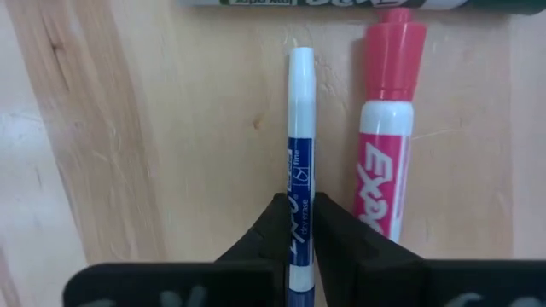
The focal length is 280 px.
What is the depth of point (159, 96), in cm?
10.2
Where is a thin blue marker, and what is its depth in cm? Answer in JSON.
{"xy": [302, 83], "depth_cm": 9.2}
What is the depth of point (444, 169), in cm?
10.2
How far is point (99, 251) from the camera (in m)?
0.115
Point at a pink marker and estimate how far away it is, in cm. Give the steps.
Pixel: (395, 37)
Edge pixels: (361, 120), (412, 126)
Size in the image = √((412 - 361)² + (126 - 120)²) = 51 px
Actual size ≈ 1.5 cm
Depth = focal length × actual size / size in the image = 280 × 1.5 / 51 = 8.2 cm
